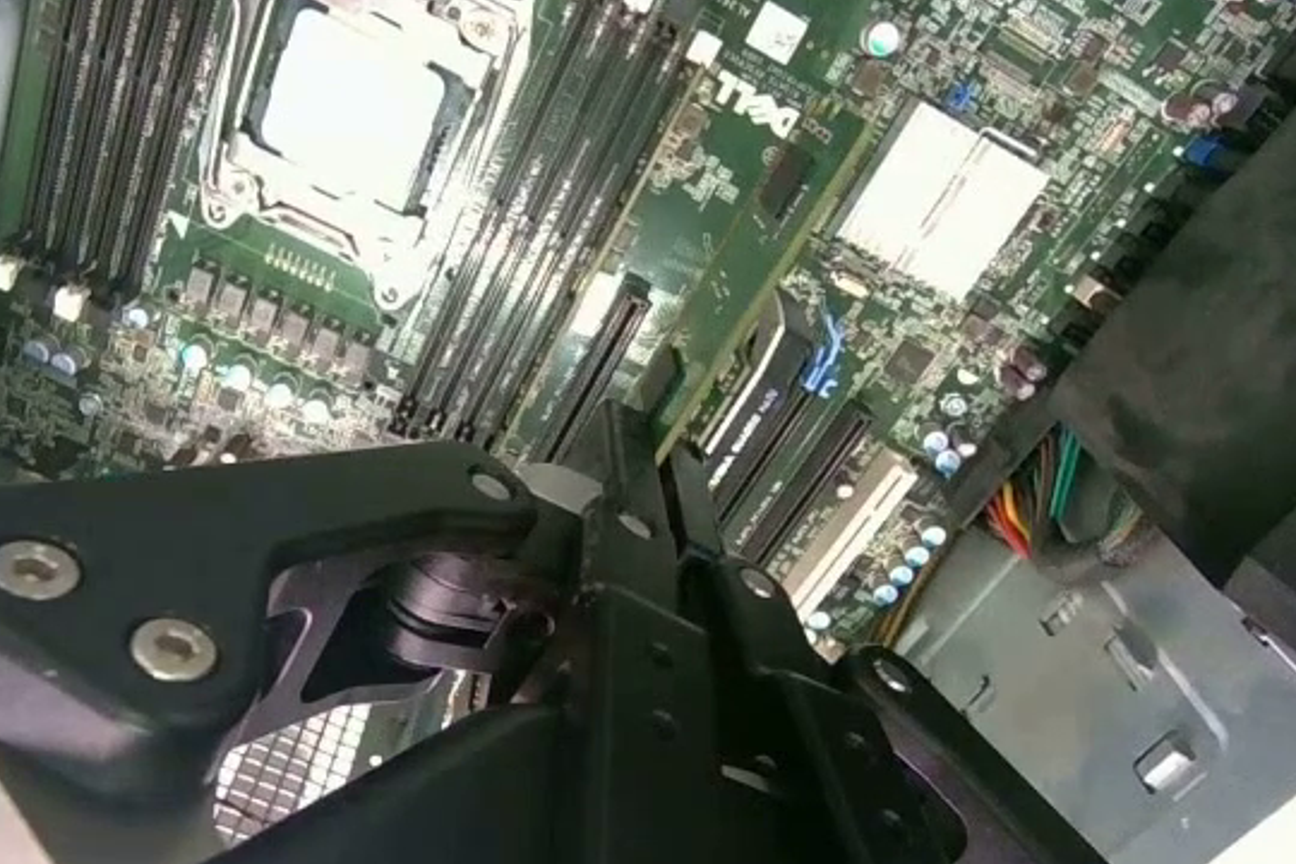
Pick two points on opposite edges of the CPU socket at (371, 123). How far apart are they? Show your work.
Actual size: about 7.9 cm
Endpoints: (213, 91), (493, 148)
Apparent size = sqrt((493 - 213)^2 + (148 - 91)^2) = 286 px
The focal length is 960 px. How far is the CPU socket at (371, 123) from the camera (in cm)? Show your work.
Depth = focal length * actual size / apparent size = 960 * 7.9 / 286 = 26.5 cm
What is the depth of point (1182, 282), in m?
0.243
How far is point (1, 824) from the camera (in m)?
0.068
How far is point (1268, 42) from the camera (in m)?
0.250
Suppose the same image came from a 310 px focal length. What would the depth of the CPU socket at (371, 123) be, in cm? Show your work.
Depth = focal length * actual size / apparent size = 310 * 7.9 / 286 = 8.6 cm
